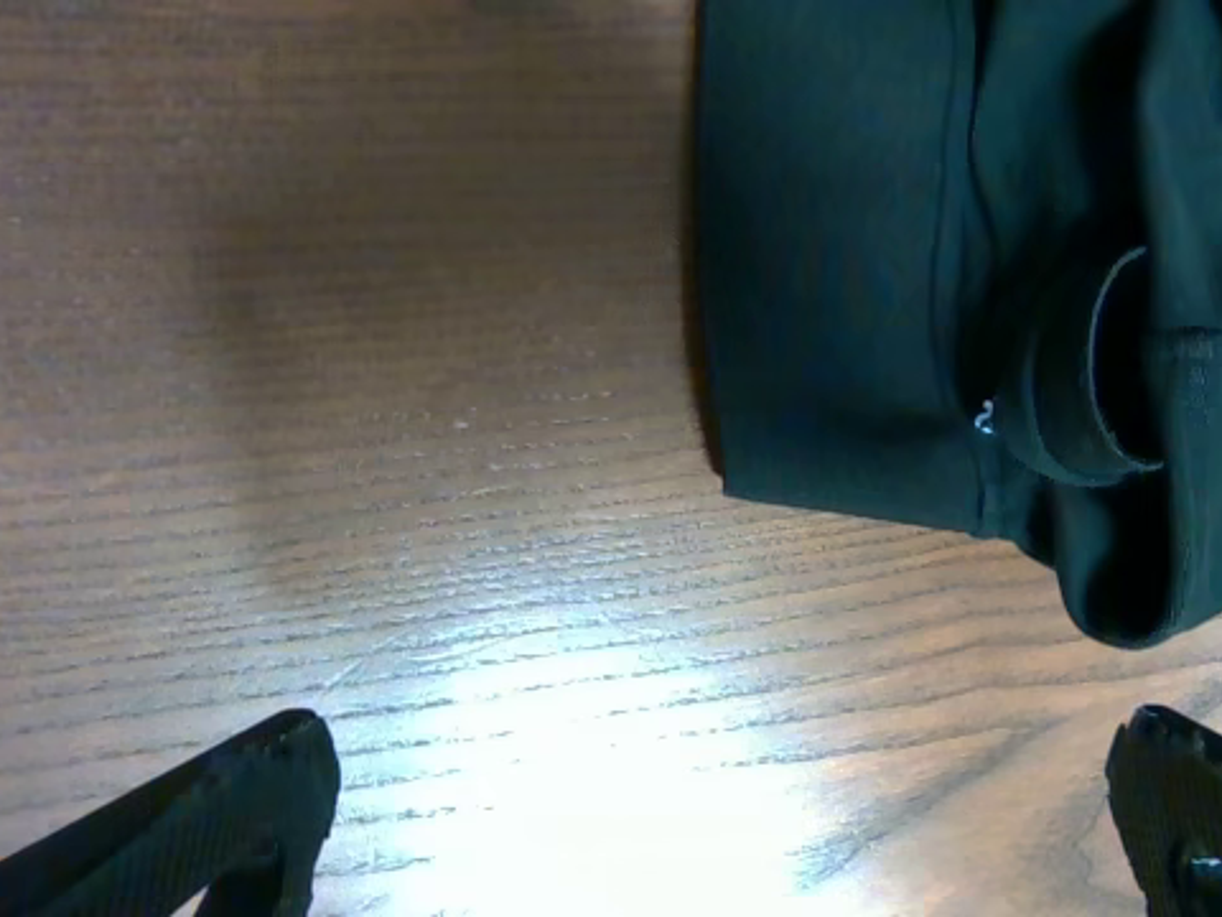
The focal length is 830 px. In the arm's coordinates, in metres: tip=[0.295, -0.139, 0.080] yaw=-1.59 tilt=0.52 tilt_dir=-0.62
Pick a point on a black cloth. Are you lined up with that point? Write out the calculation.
Black cloth: pixel (1118, 233)
Going straight down, the gripper lands at: (594, 599)
Offset right in the picture ≈ 0.119 m
Offset up in the picture ≈ 0.084 m
Picture right, in the arm's axes = (cos(yaw), sin(yaw)) = (cos(-1.59), sin(-1.59)) = (-0.019, -1.000)
Picture up, in the arm's axes = (-sin(yaw), cos(yaw)) = (1.000, -0.019)
Move = offset right * picture right + offset up * picture up = 0.119 * (-0.019, -1.000) + 0.084 * (1.000, -0.019) = (0.082, -0.121) m
Target = tip + move = (0.295, -0.139) + (0.082, -0.121) = (0.377, -0.260) m
Distance to move = sqrt(0.082^2 + (-0.121)^2) = 0.146 m
Lined up (within 0.02 m)? 0.146 >= 0.02, so no
